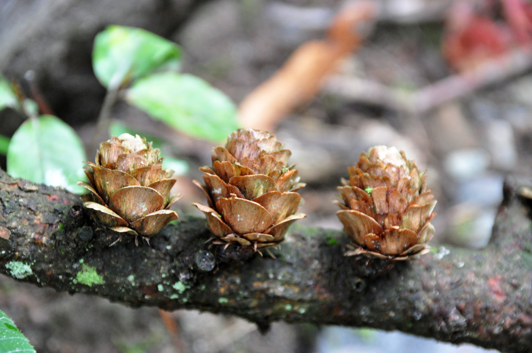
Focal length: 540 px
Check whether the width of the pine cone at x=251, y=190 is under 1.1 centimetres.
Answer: no
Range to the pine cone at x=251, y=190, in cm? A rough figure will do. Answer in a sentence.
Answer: The pine cone at x=251, y=190 sits 11 centimetres from the camera.
